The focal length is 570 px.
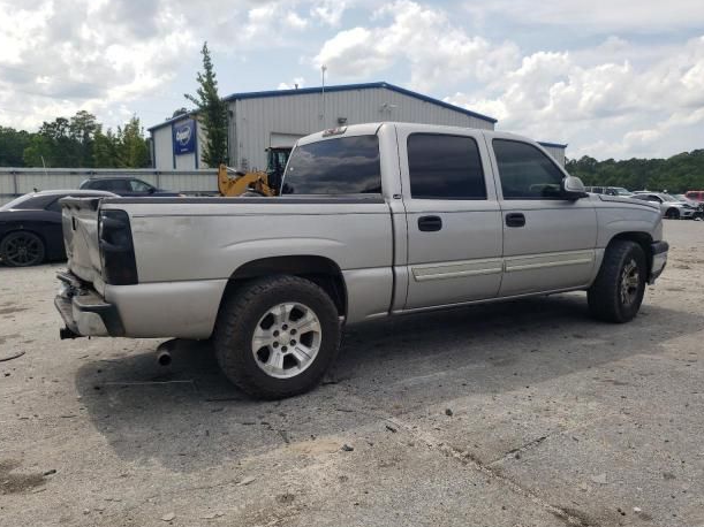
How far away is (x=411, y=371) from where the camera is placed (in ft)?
14.6

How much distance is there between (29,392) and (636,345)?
501 cm

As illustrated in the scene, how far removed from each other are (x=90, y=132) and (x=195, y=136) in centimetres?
5262

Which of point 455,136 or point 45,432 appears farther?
point 455,136

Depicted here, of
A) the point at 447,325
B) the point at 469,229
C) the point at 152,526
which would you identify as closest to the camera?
the point at 152,526

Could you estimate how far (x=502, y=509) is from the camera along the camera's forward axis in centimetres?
256

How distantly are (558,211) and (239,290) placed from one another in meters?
3.15

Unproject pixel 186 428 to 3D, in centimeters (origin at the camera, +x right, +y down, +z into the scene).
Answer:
(-101, 100, 344)

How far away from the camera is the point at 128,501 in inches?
104

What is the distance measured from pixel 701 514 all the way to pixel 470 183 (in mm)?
2946

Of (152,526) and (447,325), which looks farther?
(447,325)

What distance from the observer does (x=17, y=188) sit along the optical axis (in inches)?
837

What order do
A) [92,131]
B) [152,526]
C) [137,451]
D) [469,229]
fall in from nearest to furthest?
1. [152,526]
2. [137,451]
3. [469,229]
4. [92,131]

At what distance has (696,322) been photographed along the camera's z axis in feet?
20.0

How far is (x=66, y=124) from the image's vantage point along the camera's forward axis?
251ft

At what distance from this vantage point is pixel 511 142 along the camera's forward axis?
16.9ft

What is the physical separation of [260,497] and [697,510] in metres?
1.99

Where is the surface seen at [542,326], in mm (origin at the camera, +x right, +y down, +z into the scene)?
(1977, 653, 5865)

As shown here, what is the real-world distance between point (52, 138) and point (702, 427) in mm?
86755

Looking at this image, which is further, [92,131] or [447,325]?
[92,131]

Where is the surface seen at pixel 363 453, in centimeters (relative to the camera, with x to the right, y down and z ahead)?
(6, 104, 308)

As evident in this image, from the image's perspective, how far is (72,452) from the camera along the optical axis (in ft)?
10.3

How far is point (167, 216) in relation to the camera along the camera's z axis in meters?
3.35
